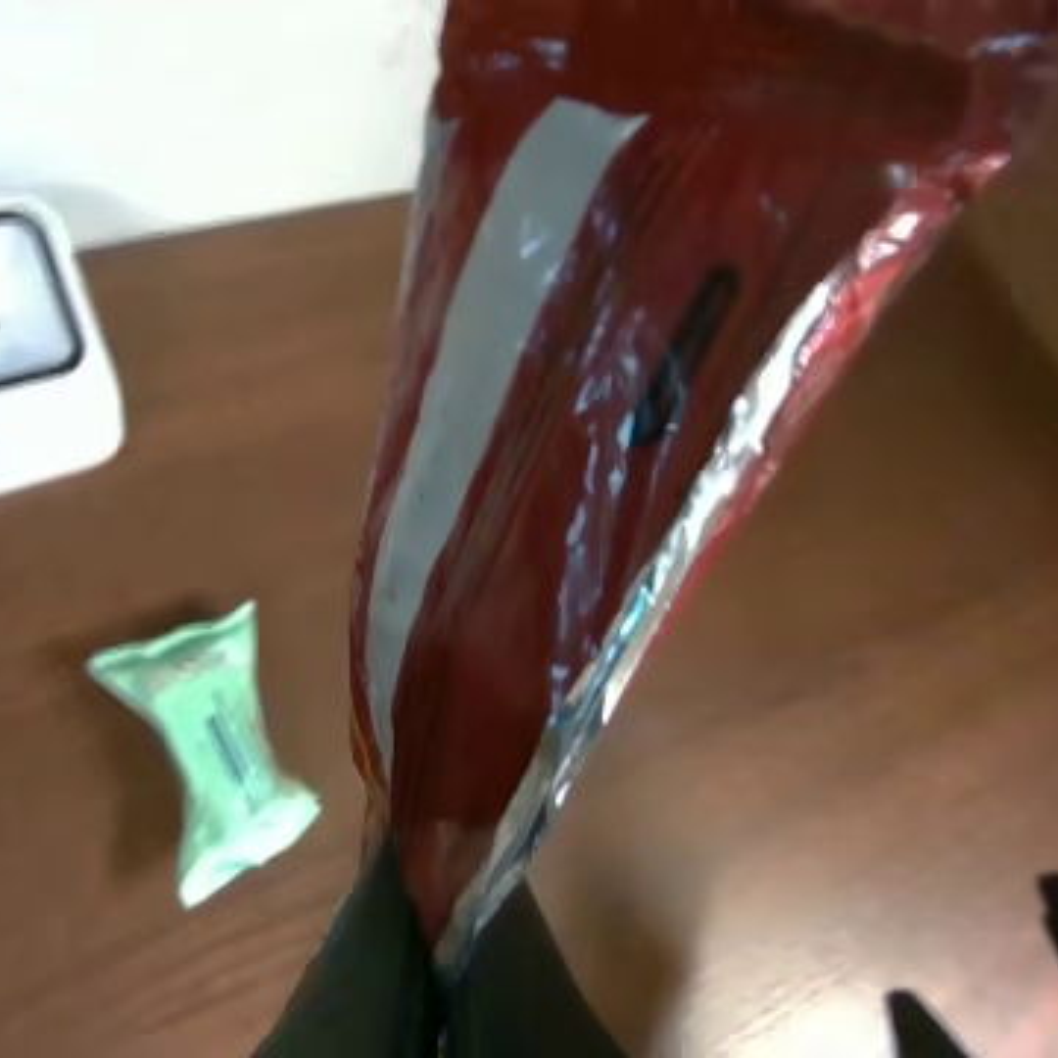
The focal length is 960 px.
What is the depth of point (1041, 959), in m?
0.586
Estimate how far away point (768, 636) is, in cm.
62.0
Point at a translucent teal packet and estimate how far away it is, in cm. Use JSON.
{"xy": [183, 677], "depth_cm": 44.9}
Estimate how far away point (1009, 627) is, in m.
0.689
